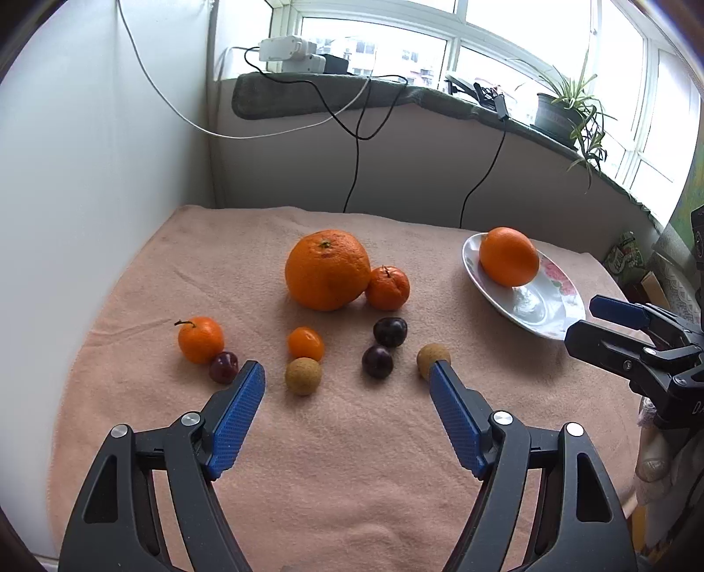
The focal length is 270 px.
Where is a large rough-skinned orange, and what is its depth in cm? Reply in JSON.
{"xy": [328, 269], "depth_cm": 20.7}
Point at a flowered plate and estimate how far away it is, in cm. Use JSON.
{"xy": [548, 304], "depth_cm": 27.2}
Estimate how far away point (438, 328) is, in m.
0.238
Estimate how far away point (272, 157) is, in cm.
42.4
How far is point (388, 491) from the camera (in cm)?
13.2
